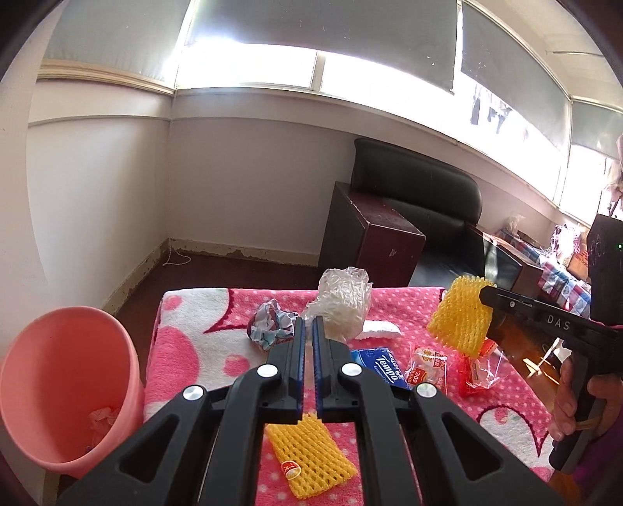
Looking at this photo, what's the depth of the surface at 423,166?
41.5 inches

Which is at less depth: the surface at 212,300 or the surface at 497,241?
the surface at 212,300

Camera distance of the surface at 165,206?
47.4 inches

How far is the surface at 197,225 from me, looking through this camera?
51.2 inches

